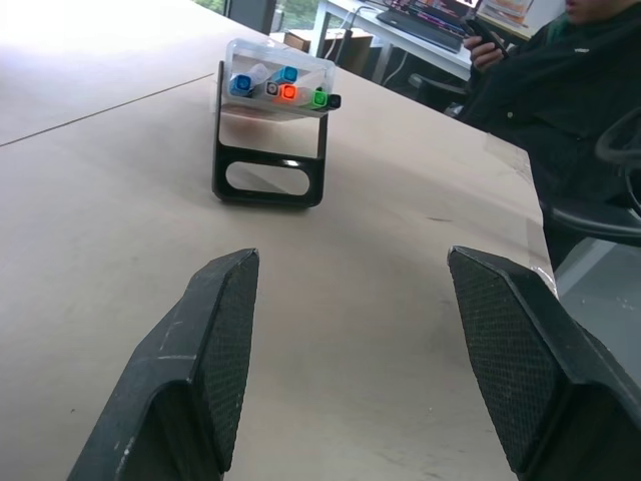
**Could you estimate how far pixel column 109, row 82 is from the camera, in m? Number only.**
0.332

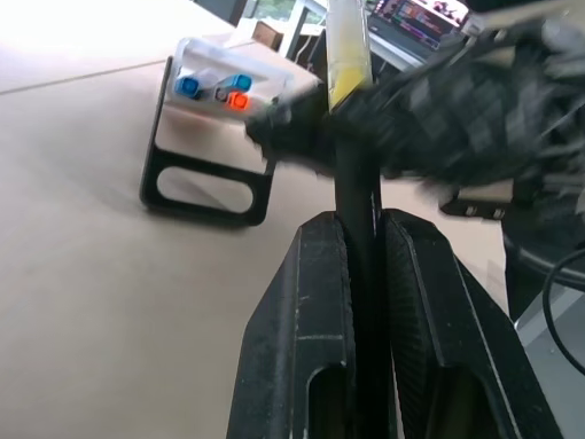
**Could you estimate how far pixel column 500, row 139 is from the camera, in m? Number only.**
0.097

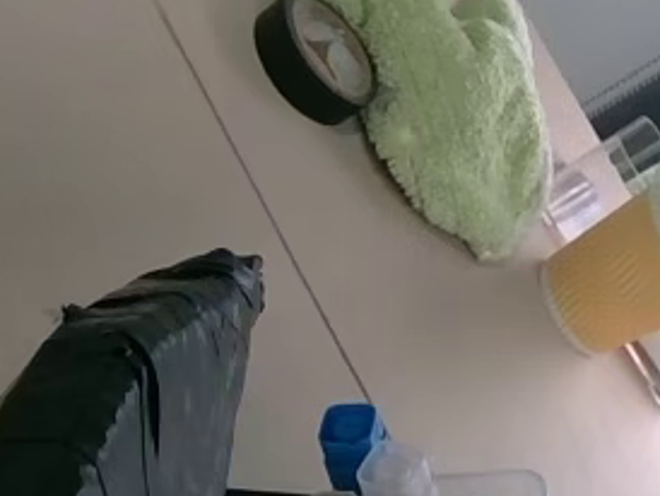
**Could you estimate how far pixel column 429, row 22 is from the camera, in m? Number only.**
0.360

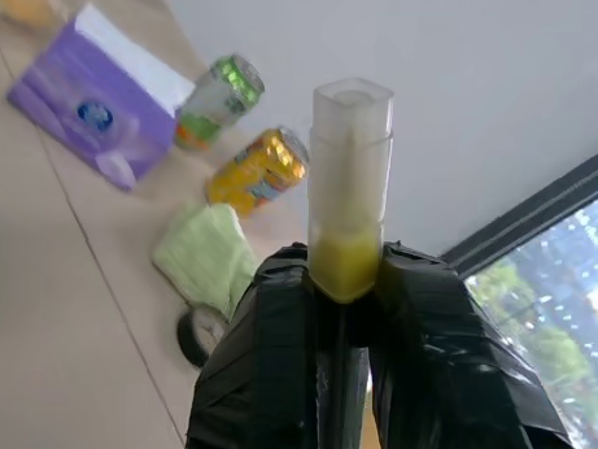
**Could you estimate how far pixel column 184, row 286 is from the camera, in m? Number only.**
0.388

